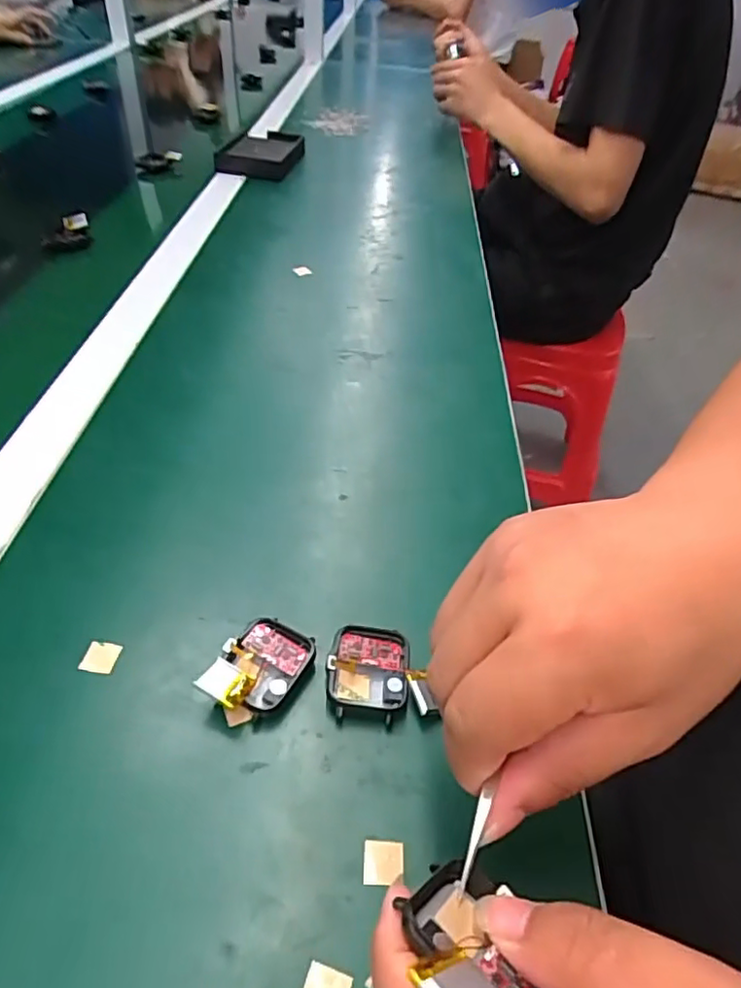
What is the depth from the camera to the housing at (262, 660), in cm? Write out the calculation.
Edge pixels: (288, 626), (226, 708)
Actual span across the view ≈ 4.8 cm
Span in pixels = √((288 - 226)² + (708 - 626)²) = 103 px
Focal length ≈ 620 px
Depth = focal length × actual span / span in pixels = 620 × 4.8 / 103 = 28.9 cm
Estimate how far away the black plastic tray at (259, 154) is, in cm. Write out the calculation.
Edge pixels: (220, 149), (301, 159)
Actual span across the view ≈ 11.3 cm
Span in pixels = √((301 - 220)² + (159 - 149)²) = 82 px
Depth = focal length × actual span / span in pixels = 620 × 11.3 / 82 = 85.4 cm
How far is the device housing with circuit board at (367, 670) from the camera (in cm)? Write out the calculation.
Edge pixels: (386, 629), (386, 727)
Actual span across the view ≈ 4.7 cm
Span in pixels = 727 - 629 = 98 px
Depth = focal length × actual span / span in pixels = 620 × 4.7 / 98 = 29.7 cm
